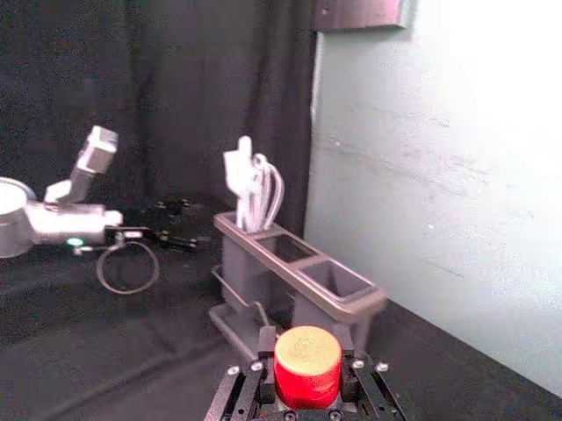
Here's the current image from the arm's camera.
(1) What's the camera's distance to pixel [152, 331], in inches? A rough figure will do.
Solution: Close to 19 in.
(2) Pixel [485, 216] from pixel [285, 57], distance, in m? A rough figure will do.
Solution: Roughly 0.65 m.
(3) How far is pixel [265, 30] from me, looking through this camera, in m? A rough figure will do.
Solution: The depth is 0.92 m.
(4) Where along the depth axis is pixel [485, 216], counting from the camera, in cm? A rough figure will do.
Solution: Roughly 73 cm.
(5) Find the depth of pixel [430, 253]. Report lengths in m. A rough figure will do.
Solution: Roughly 0.83 m from the viewpoint.
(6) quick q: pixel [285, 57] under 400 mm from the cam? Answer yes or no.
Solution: no
